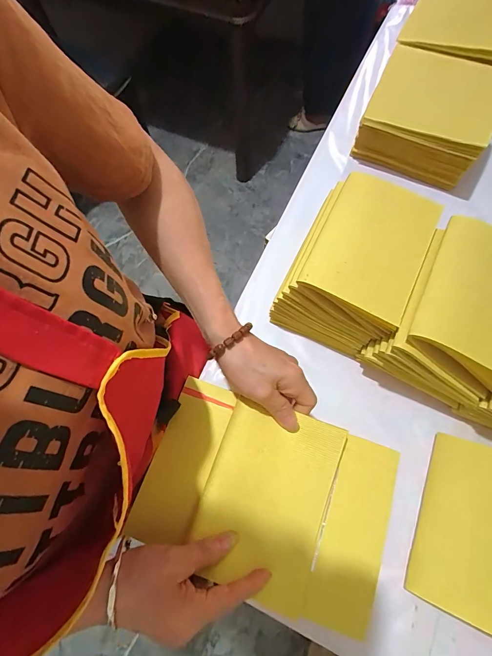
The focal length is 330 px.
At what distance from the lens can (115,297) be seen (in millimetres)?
184

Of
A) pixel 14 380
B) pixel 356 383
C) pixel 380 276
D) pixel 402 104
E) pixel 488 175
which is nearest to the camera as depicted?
pixel 14 380

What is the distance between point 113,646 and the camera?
1.05 metres

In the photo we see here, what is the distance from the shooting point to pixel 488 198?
23.47 inches

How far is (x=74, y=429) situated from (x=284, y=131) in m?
2.11

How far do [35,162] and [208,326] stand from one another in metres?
0.17

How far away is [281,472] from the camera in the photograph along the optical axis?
312mm

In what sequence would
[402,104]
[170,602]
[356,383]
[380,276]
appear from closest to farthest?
[170,602] → [380,276] → [356,383] → [402,104]

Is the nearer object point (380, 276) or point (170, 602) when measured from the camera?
point (170, 602)

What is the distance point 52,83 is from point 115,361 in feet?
0.53

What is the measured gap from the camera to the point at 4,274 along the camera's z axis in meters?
0.14

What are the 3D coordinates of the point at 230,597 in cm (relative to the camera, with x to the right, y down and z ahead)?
(-1.2, 20.7, 25.6)

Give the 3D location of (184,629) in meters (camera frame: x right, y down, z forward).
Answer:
(-0.044, 0.216, 0.240)

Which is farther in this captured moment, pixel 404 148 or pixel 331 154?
pixel 331 154

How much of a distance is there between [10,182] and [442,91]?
575mm

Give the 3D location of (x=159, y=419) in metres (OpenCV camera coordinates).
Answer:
(-0.085, 0.090, 0.329)

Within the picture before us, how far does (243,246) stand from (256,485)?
4.540 feet

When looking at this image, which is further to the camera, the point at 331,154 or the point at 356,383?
the point at 331,154

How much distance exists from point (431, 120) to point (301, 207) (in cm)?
22.6

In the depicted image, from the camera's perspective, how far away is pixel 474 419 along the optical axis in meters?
0.38

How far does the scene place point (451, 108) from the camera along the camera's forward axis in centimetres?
47.5

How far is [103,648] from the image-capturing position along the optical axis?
1.04 m

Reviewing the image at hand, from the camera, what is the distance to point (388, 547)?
0.35 metres
